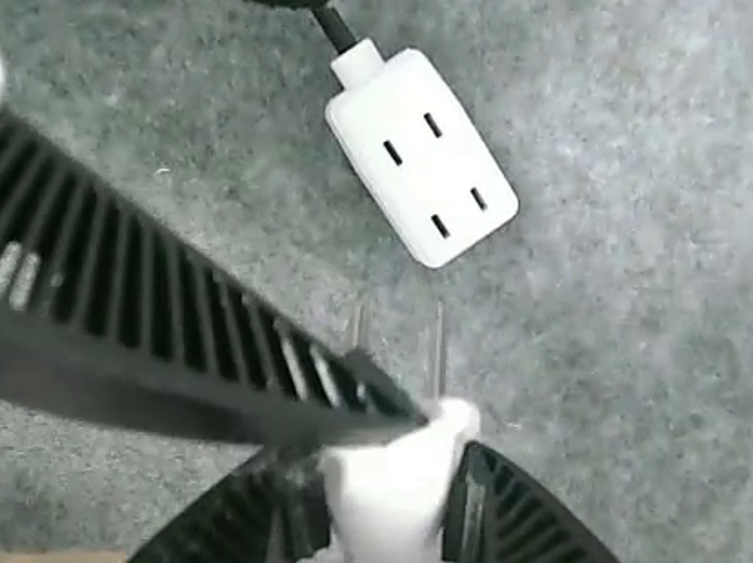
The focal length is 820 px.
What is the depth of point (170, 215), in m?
0.225
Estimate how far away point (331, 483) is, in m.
0.120
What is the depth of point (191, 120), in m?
0.222
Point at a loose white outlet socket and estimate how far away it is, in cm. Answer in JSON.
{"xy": [428, 157], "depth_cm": 21.7}
